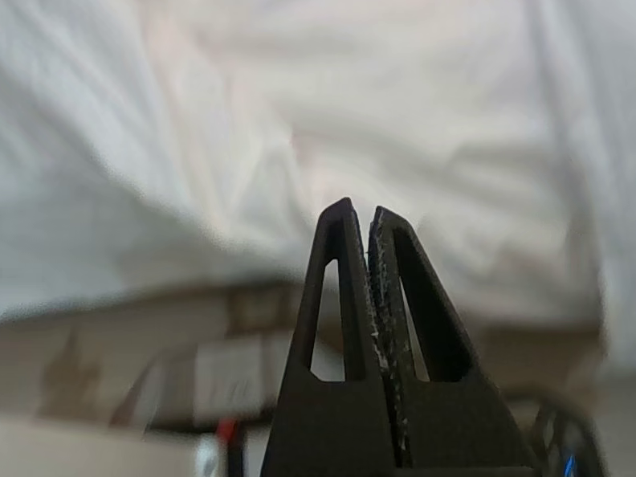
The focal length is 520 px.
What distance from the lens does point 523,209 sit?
427mm

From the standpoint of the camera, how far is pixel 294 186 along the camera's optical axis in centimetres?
40.0

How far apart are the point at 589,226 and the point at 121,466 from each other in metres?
0.410

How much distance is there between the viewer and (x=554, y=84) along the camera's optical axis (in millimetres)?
390

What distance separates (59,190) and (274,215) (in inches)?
11.49

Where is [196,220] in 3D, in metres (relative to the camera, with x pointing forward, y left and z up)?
(0.396, 0.092, 0.013)

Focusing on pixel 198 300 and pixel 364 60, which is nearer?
pixel 364 60

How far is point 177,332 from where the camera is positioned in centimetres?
108.7

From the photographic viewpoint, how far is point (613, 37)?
1.195 ft

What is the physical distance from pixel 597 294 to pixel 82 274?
2.057ft

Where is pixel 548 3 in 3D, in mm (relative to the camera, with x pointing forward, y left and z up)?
(382, -171, 174)

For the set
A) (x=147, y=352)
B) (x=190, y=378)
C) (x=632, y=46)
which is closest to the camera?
(x=632, y=46)

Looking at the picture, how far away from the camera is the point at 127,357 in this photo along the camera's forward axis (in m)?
1.104

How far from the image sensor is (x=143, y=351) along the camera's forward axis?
43.10 inches

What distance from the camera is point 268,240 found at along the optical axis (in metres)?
0.418

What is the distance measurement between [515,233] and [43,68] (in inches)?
16.20

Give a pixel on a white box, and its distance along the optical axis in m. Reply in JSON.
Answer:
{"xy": [55, 462], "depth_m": 0.338}

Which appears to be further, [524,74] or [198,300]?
[198,300]
